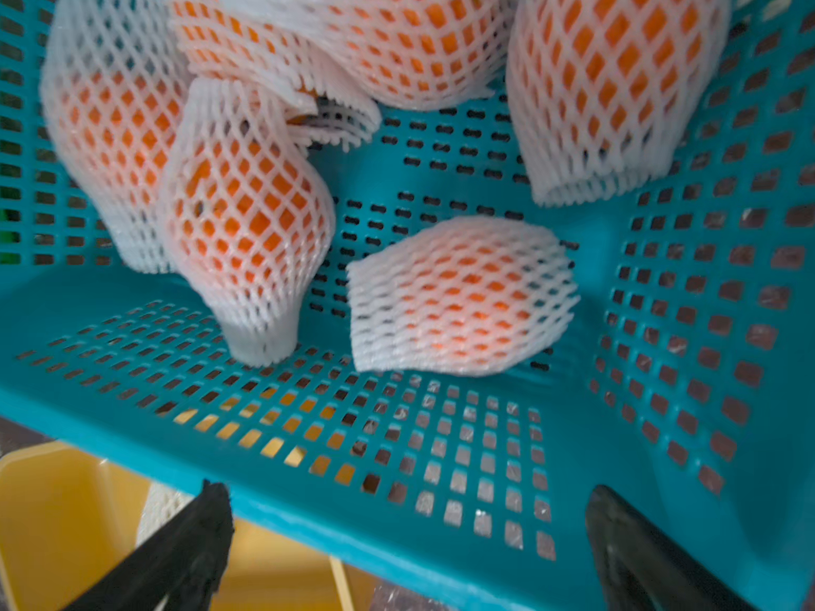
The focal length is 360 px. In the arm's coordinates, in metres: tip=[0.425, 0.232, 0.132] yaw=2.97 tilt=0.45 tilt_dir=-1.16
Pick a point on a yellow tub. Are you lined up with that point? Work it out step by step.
Yellow tub: pixel (63, 502)
Where the gripper would land: (452, 387)
Offset right in the picture ≈ -0.277 m
Offset up in the picture ≈ -0.105 m
Picture right, in the arm's axes = (cos(yaw), sin(yaw)) = (cos(2.97), sin(2.97)) = (-0.985, 0.171)
Picture up, in the arm's axes = (-sin(yaw), cos(yaw)) = (-0.171, -0.985)
Move = offset right × picture right + offset up × picture up = -0.277 × (-0.985, 0.171) + (-0.105) × (-0.171, -0.985) = (0.291, 0.056) m
Goal = tip + move = (0.425, 0.232) + (0.291, 0.056) = (0.716, 0.288) m
Distance to move = √(0.291² + 0.056²) = 0.296 m
Lined up (within 0.02 m)? 0.296 ≥ 0.02, so no
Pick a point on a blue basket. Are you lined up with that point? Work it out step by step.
Blue basket: pixel (717, 394)
Where the gripper would land: (452, 387)
Offset right in the picture ≈ 0.090 m
Offset up in the picture ≈ 0.021 m
Picture right, in the arm's axes = (cos(yaw), sin(yaw)) = (cos(2.97), sin(2.97)) = (-0.985, 0.171)
Picture up, in the arm's axes = (-sin(yaw), cos(yaw)) = (-0.171, -0.985)
Move = offset right × picture right + offset up × picture up = 0.090 × (-0.985, 0.171) + 0.021 × (-0.171, -0.985) = (-0.092, -0.005) m
Goal = tip + move = (0.425, 0.232) + (-0.092, -0.005) = (0.333, 0.227) m
Distance to move = √((-0.092)² + (-0.005)²) = 0.092 m
Lined up (within 0.02 m)? 0.092 ≥ 0.02, so no
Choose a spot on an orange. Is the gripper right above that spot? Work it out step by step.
Orange: pixel (123, 137)
Where the gripper would land: (452, 387)
Offset right in the picture ≈ -0.148 m
Offset up in the picture ≈ 0.110 m
Picture right, in the arm's axes = (cos(yaw), sin(yaw)) = (cos(2.97), sin(2.97)) = (-0.985, 0.171)
Picture up, in the arm's axes = (-sin(yaw), cos(yaw)) = (-0.171, -0.985)
Move = offset right × picture right + offset up × picture up = -0.148 × (-0.985, 0.171) + 0.110 × (-0.171, -0.985) = (0.127, -0.134) m
Goal = tip + move = (0.425, 0.232) + (0.127, -0.134) = (0.552, 0.098) m
Distance to move = √(0.127² + (-0.134)²) = 0.185 m
Lined up (within 0.02 m)? 0.185 ≥ 0.02, so no
